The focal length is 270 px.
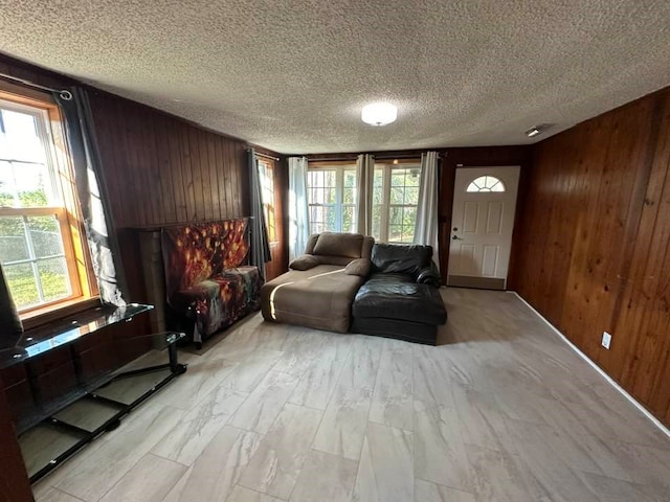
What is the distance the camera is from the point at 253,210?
3928 millimetres

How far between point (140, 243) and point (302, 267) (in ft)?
6.07

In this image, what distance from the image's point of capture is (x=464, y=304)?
364 cm

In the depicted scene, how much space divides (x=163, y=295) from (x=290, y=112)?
2.07 m

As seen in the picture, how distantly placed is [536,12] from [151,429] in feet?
9.67

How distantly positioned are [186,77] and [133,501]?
239cm

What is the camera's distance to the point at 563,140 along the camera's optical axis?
3.05 metres

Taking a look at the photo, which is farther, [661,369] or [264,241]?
[264,241]

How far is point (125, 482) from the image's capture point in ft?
4.37

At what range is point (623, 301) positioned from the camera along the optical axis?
2.06m

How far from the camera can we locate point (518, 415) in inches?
69.1

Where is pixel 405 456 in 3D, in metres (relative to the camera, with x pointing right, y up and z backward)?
(0.39, -1.13, -1.48)

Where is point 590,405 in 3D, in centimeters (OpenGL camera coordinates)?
(176, -106, -185)

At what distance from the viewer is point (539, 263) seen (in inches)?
135

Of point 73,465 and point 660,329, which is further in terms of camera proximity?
point 660,329

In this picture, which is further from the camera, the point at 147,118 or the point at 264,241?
the point at 264,241

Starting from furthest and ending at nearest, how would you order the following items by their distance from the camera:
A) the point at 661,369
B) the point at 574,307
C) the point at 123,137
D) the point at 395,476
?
the point at 574,307
the point at 123,137
the point at 661,369
the point at 395,476

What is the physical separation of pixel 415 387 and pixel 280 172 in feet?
13.2

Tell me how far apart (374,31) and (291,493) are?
227cm

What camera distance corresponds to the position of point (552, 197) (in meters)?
3.21

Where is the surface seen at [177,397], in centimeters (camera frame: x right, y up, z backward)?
(-112, -105, -191)

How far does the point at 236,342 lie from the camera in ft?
8.78

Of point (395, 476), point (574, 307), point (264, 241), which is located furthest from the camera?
point (264, 241)
